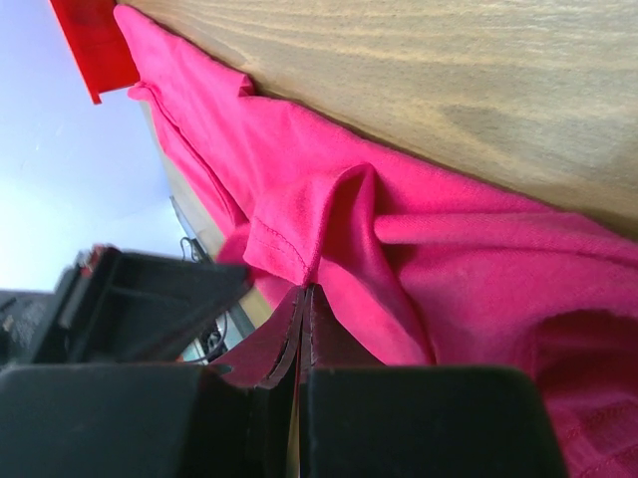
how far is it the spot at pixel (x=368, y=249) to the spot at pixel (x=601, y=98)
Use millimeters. My estimate is 82 millimeters.
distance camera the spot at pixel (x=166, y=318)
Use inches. About 8.5 inches from the camera.
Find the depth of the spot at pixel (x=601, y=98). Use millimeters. The spot at pixel (x=601, y=98) sits about 72 millimeters away.
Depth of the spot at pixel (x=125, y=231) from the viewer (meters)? Depth: 0.971 meters.
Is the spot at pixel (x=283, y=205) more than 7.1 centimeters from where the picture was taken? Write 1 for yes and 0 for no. 1
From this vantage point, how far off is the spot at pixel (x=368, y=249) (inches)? 5.5 inches from the camera.
